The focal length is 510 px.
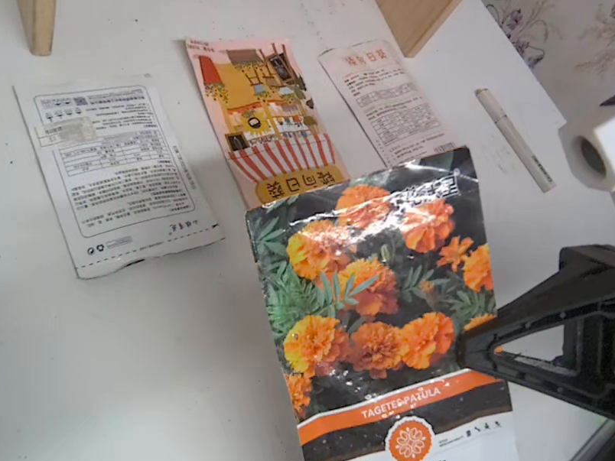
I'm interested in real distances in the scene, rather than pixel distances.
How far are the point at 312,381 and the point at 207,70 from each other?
11.15 inches

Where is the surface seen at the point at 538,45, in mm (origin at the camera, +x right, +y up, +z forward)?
(321, 243, 784)

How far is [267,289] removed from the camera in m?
0.241

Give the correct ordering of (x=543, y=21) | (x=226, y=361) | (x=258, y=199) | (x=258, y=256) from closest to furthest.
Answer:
(x=258, y=256), (x=226, y=361), (x=258, y=199), (x=543, y=21)

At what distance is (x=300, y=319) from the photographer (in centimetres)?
24.7

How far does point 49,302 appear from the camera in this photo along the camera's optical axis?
0.298m

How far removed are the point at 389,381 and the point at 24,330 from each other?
0.209 meters

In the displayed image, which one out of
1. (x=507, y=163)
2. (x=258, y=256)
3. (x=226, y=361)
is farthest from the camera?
(x=507, y=163)

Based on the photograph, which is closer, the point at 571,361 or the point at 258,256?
the point at 258,256

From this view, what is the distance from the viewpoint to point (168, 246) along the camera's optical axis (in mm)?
352

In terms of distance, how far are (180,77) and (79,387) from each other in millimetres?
251

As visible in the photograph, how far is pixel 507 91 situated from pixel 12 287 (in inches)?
22.98

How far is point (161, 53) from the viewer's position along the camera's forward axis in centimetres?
42.8

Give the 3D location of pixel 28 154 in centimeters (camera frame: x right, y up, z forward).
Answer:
(-19.0, 4.8, 33.4)

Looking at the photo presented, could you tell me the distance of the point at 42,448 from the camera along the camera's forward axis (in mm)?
263

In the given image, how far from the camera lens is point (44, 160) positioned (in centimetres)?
33.5

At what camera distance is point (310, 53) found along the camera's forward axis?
521 mm

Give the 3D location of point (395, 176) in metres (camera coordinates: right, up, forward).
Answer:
(0.040, 0.023, 0.253)

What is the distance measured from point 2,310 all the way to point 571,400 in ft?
1.019

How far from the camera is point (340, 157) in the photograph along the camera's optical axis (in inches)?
18.70

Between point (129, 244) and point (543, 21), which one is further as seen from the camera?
point (543, 21)

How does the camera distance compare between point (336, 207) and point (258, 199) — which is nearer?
point (336, 207)

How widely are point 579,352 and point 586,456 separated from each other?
0.239 metres
